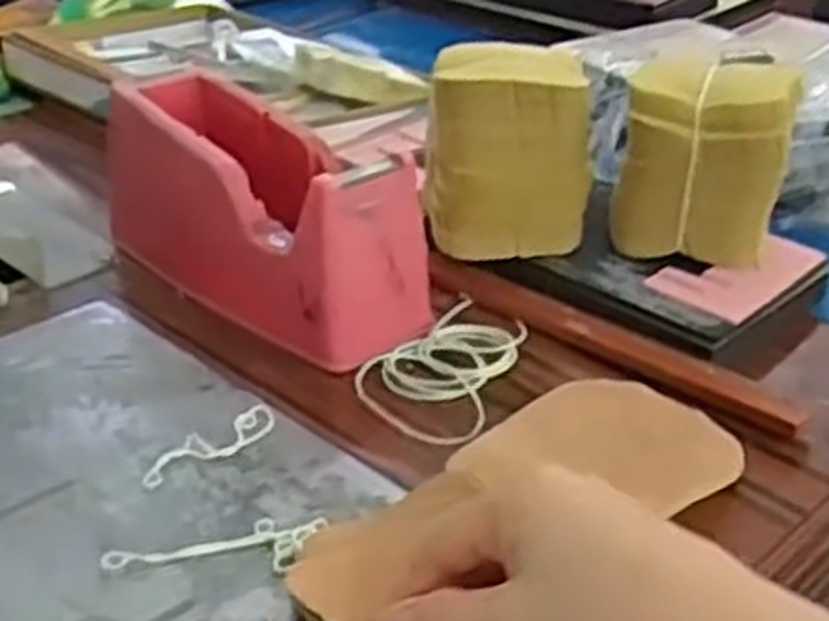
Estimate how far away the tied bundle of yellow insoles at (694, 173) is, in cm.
61.5
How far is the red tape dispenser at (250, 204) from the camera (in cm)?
61.8
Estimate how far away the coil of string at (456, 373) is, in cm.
57.2
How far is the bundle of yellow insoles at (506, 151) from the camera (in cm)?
64.8
